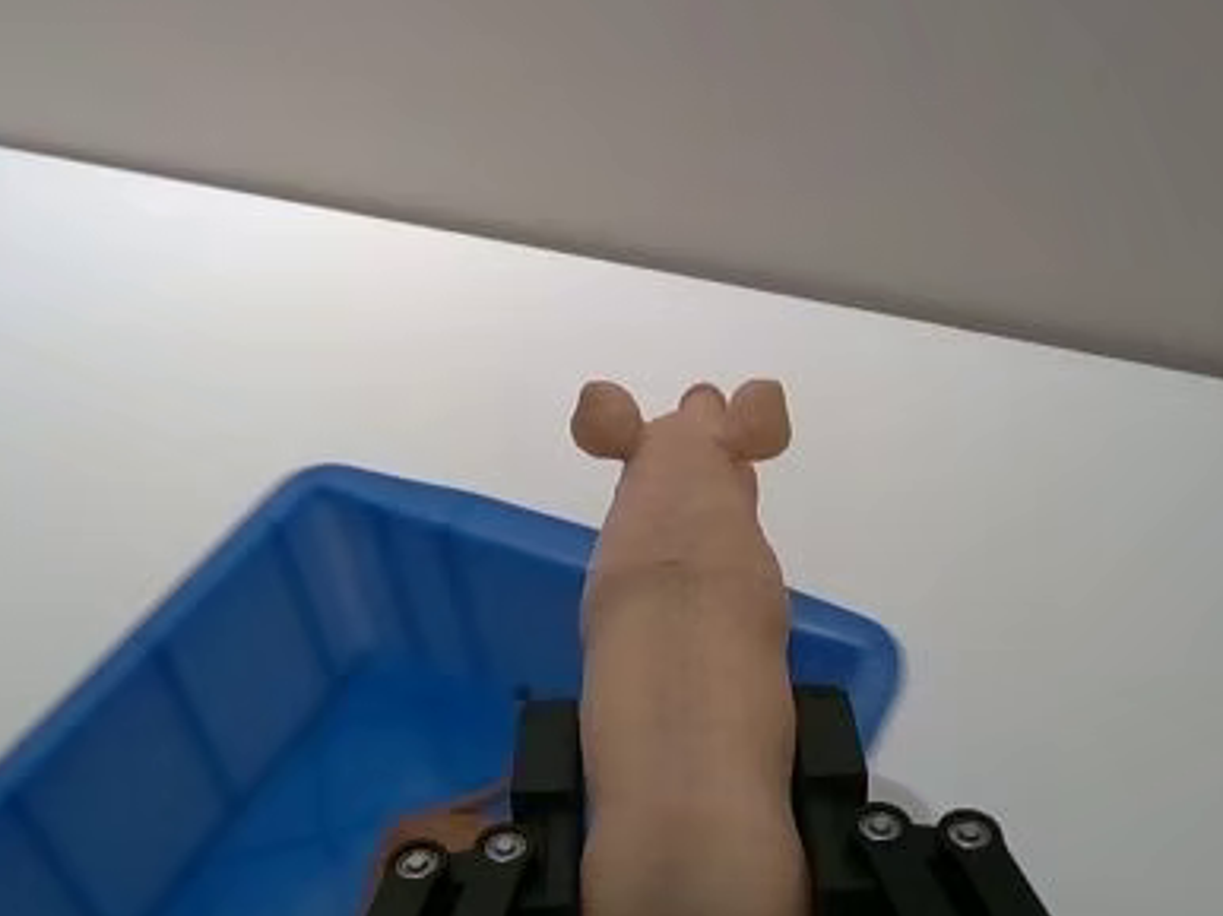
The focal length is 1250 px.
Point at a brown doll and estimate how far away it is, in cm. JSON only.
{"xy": [692, 857], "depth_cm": 14.4}
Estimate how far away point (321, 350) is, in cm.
52.0
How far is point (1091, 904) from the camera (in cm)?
30.8
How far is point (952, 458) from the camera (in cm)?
43.8
